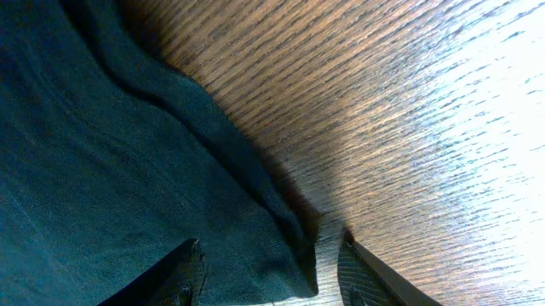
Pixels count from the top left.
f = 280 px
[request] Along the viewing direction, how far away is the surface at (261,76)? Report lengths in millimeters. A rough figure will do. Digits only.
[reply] 72
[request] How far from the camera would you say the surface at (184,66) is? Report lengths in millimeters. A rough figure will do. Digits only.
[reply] 75
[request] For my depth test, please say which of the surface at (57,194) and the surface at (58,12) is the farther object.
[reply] surface at (57,194)
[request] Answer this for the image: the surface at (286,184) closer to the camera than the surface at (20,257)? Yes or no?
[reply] Yes.
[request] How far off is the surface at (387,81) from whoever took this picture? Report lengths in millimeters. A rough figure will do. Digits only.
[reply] 66
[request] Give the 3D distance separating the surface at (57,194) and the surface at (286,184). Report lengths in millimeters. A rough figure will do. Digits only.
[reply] 97
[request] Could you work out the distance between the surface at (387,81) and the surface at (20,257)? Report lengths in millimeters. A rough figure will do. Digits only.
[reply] 195
